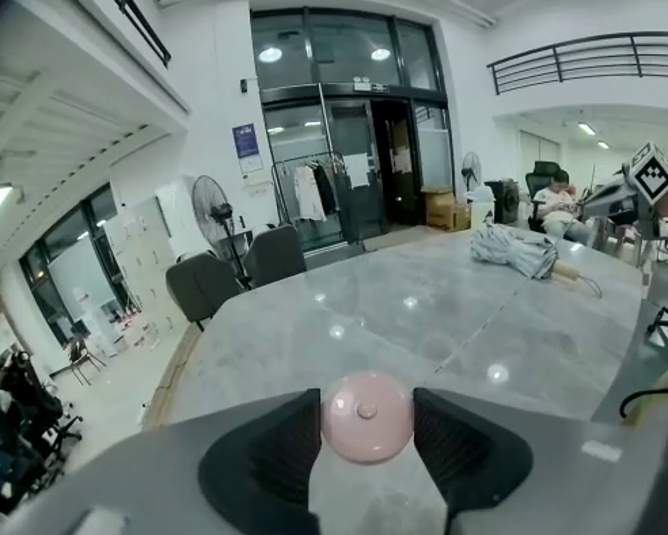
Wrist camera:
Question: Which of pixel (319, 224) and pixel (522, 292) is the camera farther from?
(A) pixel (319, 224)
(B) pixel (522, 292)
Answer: A

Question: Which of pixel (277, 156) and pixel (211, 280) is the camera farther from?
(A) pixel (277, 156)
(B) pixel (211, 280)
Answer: A

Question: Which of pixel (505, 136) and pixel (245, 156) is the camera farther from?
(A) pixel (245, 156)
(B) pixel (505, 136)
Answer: B

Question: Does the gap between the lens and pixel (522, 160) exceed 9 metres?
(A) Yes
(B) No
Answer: B

